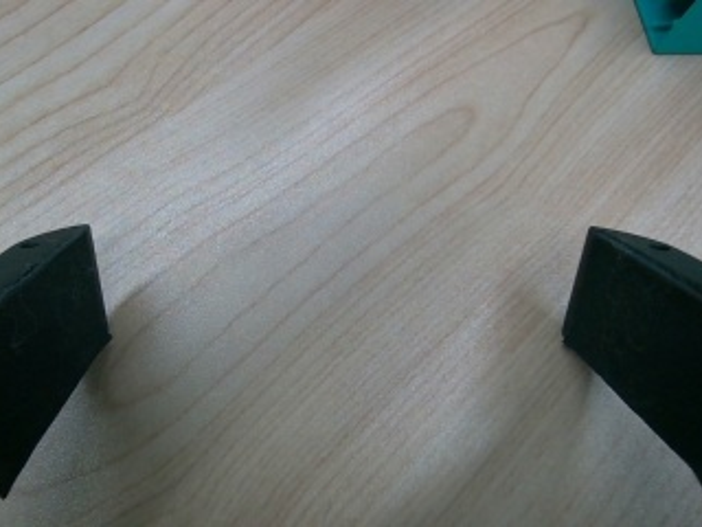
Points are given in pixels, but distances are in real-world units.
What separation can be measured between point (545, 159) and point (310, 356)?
0.236 feet

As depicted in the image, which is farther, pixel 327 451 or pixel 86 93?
pixel 86 93

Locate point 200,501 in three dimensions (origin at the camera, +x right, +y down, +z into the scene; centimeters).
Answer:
(-2.6, 4.2, 8.1)

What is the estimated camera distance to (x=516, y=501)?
0.286ft

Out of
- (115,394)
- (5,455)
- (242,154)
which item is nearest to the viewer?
(5,455)

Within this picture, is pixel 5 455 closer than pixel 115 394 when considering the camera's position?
Yes

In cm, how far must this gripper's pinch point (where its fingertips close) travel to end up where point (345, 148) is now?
2.3

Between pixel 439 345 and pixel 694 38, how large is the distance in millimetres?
104

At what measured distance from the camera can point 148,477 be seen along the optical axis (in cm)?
8.2

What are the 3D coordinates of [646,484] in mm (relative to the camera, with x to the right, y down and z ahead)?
(53, 40, 91)

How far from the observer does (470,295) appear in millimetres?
101

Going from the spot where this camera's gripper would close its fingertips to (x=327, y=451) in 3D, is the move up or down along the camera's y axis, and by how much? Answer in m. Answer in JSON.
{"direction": "down", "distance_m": 0.039}

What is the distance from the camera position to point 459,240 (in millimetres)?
106

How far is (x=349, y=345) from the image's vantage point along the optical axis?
0.310ft

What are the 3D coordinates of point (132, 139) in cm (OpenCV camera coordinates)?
(-5.1, -2.9, 10.7)

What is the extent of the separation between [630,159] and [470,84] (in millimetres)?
41

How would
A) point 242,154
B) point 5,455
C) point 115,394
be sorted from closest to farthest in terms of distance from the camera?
point 5,455 < point 115,394 < point 242,154

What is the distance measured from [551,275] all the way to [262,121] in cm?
7.3

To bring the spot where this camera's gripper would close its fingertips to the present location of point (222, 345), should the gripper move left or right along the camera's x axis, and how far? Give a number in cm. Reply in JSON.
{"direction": "left", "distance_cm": 1.9}

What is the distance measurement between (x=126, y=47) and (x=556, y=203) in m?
0.112

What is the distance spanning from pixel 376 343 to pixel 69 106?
0.092 m

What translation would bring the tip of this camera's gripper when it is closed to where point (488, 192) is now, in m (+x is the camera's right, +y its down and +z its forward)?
(0.037, -0.012, 0.003)

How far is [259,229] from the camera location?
10.2cm

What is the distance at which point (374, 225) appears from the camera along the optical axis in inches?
4.13

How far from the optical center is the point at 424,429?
0.090 metres

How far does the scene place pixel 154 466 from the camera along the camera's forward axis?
8.3 cm
